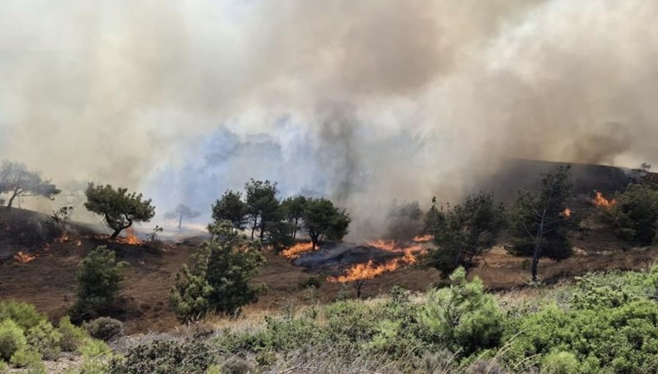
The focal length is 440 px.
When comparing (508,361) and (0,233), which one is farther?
(0,233)

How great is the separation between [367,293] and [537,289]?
58.0ft

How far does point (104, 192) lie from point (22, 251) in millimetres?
10823

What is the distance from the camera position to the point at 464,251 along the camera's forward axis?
32.3 metres

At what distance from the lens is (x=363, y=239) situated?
260 feet

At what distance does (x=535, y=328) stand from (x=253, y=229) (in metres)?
64.7

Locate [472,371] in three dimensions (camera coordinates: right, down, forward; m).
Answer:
(1.65, 2.13, 4.88)

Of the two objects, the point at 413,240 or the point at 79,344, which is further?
the point at 413,240

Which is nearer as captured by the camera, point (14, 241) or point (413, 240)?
point (14, 241)

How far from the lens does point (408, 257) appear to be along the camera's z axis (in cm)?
5559

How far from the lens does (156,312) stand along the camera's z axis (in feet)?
93.3

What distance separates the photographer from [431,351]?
6.07 meters

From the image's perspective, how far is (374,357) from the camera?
599cm

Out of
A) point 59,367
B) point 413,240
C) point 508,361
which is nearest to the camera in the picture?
point 508,361

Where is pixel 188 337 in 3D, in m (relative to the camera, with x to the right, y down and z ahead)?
(-2.69, 2.89, 8.45)

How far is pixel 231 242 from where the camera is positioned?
21.1 m

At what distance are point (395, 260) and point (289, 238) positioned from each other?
17810mm

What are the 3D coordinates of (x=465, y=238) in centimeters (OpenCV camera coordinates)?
(1028, 391, 3202)

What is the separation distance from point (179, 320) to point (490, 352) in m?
16.3

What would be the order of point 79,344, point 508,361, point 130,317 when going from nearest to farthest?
point 508,361 → point 79,344 → point 130,317

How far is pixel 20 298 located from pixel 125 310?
13.1 meters

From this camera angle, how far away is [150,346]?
6.06 meters

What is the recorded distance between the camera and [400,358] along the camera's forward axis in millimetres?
5948
